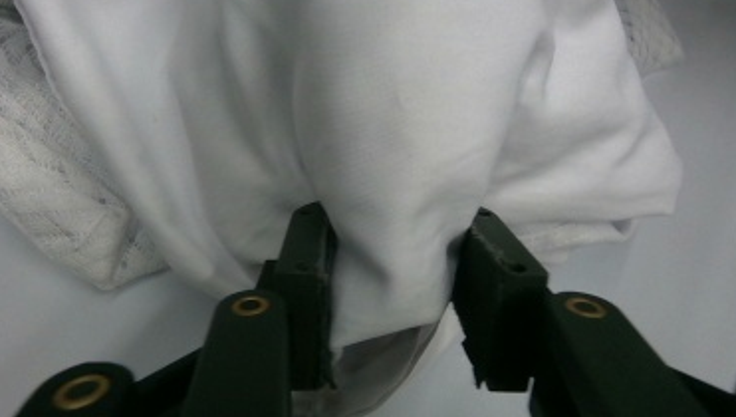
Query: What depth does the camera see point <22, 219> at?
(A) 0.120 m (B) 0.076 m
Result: (A)
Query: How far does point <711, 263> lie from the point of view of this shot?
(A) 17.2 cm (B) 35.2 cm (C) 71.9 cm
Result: (A)
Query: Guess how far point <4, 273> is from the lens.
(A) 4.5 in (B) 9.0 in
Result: (A)
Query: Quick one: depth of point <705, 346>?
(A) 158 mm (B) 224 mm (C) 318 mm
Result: (A)
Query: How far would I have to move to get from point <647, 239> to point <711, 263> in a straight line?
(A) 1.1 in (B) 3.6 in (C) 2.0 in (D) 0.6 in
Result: (A)
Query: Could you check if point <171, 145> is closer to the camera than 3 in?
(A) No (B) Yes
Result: (A)
